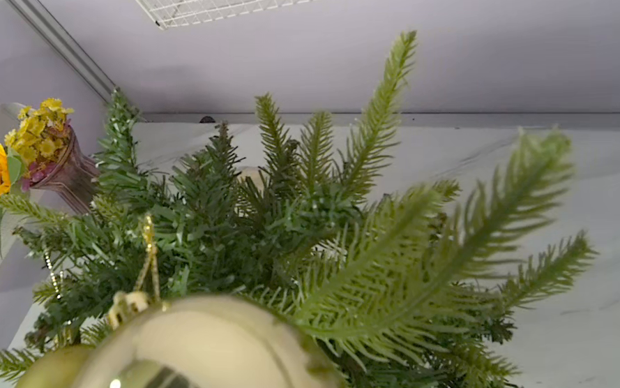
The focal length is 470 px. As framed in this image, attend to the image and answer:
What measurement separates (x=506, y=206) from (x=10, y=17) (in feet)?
2.793

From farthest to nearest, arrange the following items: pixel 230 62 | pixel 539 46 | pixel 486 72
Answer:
pixel 230 62 → pixel 486 72 → pixel 539 46

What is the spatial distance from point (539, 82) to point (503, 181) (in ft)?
1.610

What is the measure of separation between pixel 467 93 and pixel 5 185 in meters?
0.577

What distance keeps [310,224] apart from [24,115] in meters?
0.524

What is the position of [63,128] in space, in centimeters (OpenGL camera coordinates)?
(-32.6, 8.2, -56.5)

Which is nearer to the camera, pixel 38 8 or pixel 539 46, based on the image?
pixel 539 46

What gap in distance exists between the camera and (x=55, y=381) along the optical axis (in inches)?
6.90

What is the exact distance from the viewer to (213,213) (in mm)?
200

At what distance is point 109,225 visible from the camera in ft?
0.675

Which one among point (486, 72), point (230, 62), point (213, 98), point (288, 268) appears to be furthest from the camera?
point (213, 98)

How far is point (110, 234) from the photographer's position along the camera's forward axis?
20.5 cm

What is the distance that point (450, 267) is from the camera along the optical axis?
147 millimetres

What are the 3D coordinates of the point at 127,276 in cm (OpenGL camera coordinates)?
(-7.7, -3.3, -18.8)

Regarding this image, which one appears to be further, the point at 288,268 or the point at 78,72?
the point at 78,72

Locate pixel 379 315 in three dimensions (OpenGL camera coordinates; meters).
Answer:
(0.020, -0.037, -0.164)

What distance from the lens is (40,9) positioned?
0.732 meters

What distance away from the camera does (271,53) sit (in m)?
0.668

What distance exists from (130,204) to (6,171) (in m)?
0.416

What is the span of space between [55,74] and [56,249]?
2.421ft

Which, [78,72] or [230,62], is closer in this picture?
[230,62]

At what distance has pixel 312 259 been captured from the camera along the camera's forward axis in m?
0.187

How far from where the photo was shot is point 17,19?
721 mm
